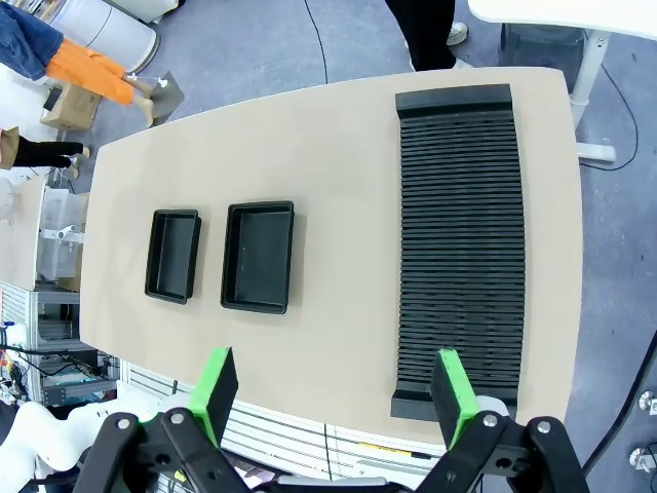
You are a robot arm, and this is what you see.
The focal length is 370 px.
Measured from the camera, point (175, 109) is 2.045 metres away.
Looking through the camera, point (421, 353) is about 0.504 metres away.
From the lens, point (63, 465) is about 0.585 metres away.
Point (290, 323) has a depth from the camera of 0.620 metres.
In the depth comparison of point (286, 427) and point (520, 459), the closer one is point (520, 459).
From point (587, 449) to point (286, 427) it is 1.223 metres.
